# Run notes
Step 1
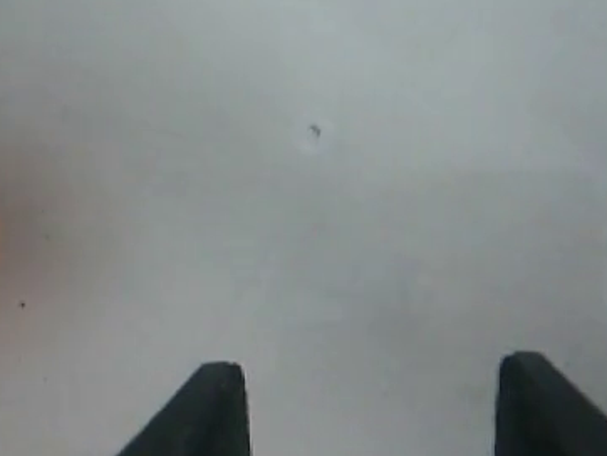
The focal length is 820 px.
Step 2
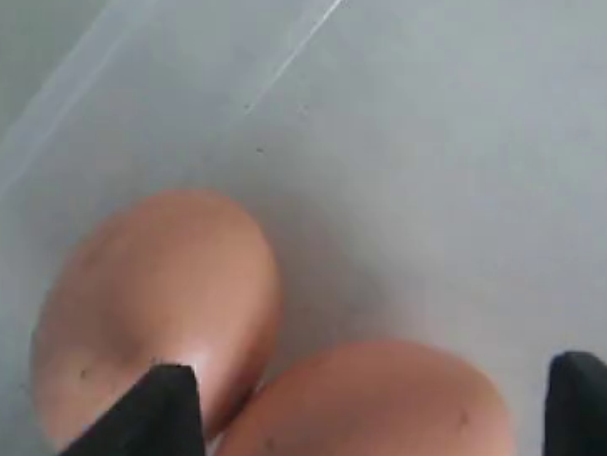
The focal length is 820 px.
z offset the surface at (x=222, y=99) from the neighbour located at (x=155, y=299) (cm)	5
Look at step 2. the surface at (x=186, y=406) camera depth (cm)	10
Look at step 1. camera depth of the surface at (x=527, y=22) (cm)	14
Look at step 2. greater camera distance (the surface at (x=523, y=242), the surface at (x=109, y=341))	surface at (x=523, y=242)
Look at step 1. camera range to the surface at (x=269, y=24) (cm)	15
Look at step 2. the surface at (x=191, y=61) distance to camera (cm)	19
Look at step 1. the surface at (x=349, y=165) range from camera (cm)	15
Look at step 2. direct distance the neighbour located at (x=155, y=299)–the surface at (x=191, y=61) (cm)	7
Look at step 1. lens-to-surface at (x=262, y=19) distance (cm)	15
